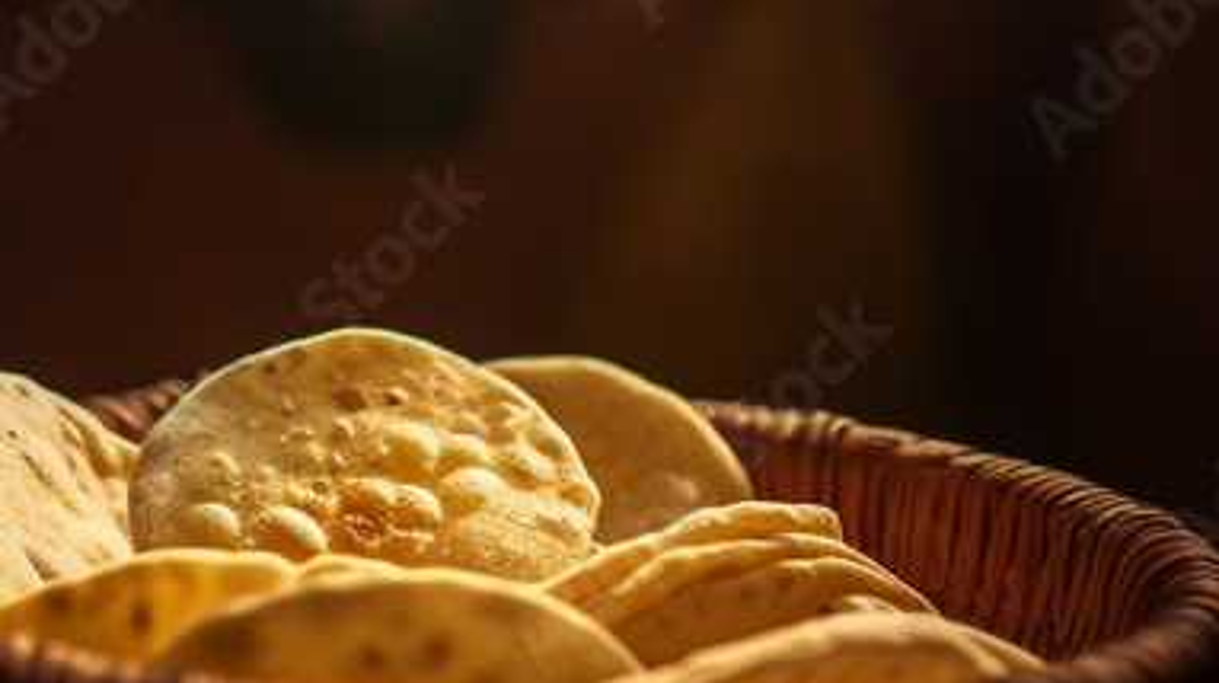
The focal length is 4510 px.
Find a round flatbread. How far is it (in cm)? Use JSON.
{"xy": [365, 464], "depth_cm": 93.8}
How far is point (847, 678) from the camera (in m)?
0.805
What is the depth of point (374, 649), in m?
0.813
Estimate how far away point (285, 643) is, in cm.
81.4
